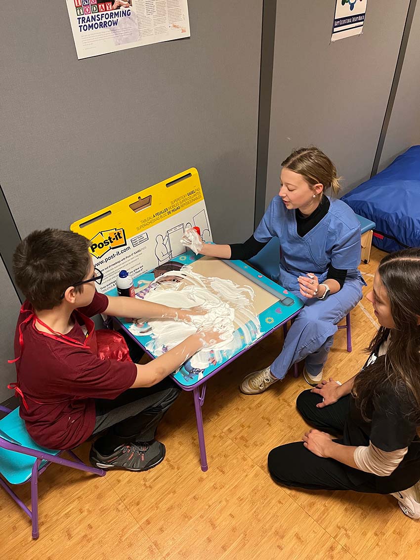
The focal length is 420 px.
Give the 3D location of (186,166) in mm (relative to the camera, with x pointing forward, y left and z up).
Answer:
(1936, 108, 521)

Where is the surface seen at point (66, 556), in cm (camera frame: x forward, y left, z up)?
(157, 53, -103)

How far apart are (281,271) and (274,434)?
2.51 ft

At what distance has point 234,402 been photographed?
6.73 ft

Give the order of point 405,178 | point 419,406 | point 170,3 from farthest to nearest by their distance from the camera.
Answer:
point 405,178
point 170,3
point 419,406

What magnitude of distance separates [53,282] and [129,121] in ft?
2.45

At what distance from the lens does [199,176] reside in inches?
79.5

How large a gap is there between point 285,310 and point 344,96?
5.01 ft

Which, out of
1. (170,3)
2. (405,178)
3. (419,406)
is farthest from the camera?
(405,178)

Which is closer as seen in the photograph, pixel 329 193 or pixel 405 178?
pixel 329 193

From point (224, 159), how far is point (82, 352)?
1.21 meters

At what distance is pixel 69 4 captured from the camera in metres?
1.30

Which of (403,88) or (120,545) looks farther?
(403,88)

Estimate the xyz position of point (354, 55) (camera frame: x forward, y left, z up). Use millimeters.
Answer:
(2383, -813, 1266)

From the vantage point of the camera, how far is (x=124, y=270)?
1.81m

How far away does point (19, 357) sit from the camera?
53.9 inches

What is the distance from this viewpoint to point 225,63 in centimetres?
180

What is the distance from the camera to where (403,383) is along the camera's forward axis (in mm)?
1233

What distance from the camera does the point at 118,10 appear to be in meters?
1.41

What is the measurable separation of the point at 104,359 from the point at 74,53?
39.2 inches

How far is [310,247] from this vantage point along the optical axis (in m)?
1.88

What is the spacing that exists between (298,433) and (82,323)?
1095mm

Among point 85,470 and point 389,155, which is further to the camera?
point 389,155
